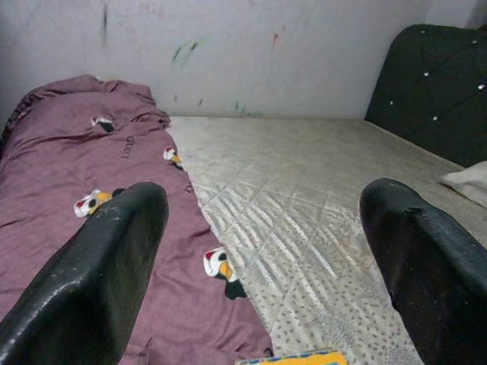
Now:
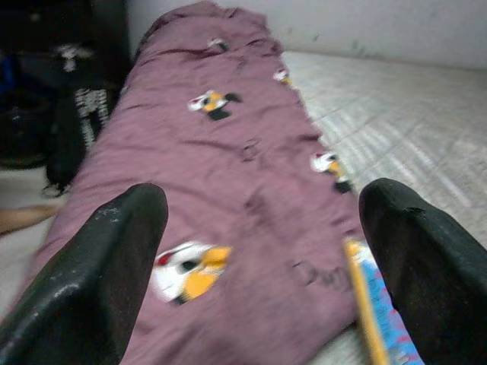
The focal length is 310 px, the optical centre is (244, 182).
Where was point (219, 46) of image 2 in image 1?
[103, 125]
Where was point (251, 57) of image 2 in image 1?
[138, 135]
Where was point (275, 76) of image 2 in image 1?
[164, 156]
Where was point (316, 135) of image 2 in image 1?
[207, 229]
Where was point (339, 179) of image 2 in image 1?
[231, 278]
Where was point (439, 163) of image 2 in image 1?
[312, 235]
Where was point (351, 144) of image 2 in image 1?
[239, 229]
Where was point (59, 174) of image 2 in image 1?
out of view
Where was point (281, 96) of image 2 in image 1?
[171, 184]
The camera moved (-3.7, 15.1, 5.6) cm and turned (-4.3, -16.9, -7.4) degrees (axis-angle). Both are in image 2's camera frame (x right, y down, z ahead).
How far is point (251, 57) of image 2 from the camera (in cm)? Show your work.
Same point in image 1: (138, 135)
Lens distortion: small
Without the rotation = (138, 135) rotated by (4.3, 16.9, 7.4) degrees = (240, 107)
Shift in y = 107 − 57 = 50 px
Pixels from centre = 107 − 182 = -75 px
Depth = (focal length × move down − pixels from centre × move ahead) / shift = (310 × 15.1 − (-75) × 5.6) / 50 = (4681 − (-420)) / 50 = 5101 / 50 = 102.0 cm
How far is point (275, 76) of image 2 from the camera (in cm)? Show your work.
Same point in image 1: (164, 156)
Lens distortion: small
Without the rotation = (164, 156) rotated by (4.3, 16.9, 7.4) degrees = (262, 129)
Shift in y = 129 − 76 = 53 px
Pixels from centre = 129 − 182 = -53 px
Depth = (focal length × move down − pixels from centre × move ahead) / shift = (310 × 15.1 − (-53) × 5.6) / 53 = (4681 − (-296.8)) / 53 = 4977.8 / 53 = 93.9 cm
